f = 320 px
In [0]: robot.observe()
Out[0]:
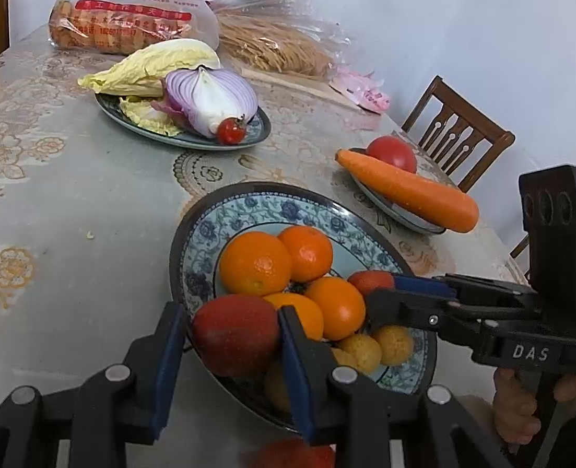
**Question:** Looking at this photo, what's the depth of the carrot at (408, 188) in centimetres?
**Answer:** 29.6

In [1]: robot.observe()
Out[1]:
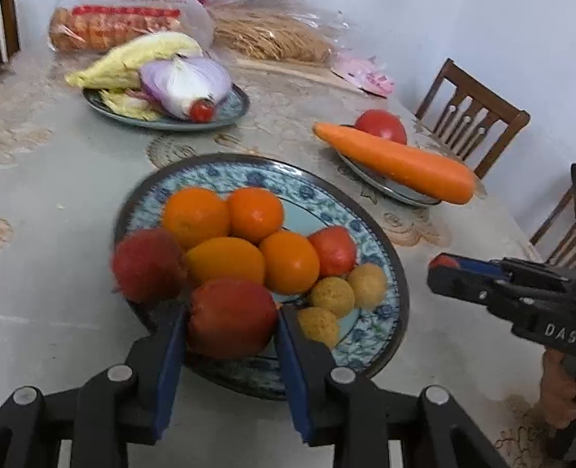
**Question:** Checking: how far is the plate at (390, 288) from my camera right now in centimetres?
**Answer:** 19.3

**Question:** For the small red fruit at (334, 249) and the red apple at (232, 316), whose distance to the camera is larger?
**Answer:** small red fruit

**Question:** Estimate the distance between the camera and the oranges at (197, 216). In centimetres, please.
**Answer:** 14.7

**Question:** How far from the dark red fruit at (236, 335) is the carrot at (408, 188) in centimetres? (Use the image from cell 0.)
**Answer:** 25.0

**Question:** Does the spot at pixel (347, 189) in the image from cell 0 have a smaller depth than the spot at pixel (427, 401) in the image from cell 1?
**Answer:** no

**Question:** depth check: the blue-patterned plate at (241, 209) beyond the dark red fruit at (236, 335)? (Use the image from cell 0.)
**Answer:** yes

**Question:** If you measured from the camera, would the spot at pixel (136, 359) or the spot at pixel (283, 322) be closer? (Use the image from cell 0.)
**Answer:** spot at pixel (136, 359)

